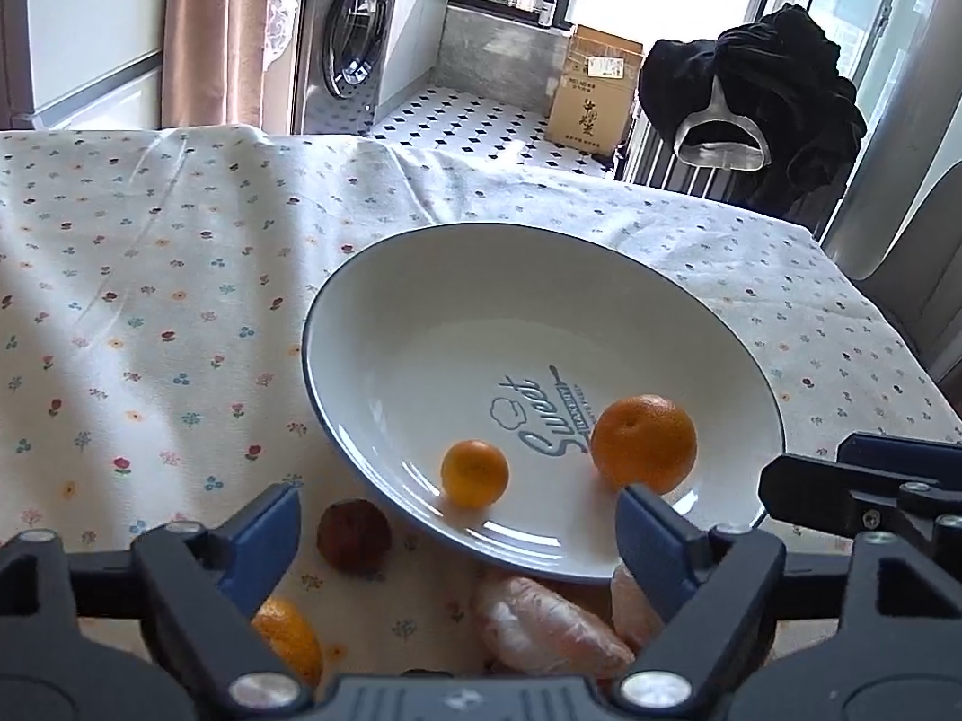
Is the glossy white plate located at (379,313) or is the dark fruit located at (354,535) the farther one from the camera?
The glossy white plate
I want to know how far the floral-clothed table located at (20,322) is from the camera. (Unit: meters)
Approximately 0.260 meters
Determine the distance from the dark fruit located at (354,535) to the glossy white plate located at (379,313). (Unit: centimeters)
Approximately 11.3 centimeters
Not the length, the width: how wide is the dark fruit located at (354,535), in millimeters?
Approximately 26 millimeters
